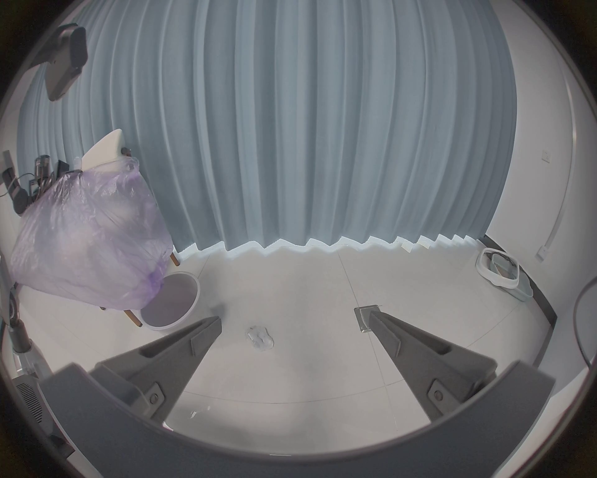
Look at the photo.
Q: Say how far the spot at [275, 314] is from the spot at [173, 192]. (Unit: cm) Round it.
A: 86
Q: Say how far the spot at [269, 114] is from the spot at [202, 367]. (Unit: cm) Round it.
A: 104
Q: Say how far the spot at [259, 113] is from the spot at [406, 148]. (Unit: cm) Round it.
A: 71
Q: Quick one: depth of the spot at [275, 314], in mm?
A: 620
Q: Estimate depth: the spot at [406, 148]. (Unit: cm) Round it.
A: 64
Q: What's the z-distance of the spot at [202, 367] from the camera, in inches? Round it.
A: 17
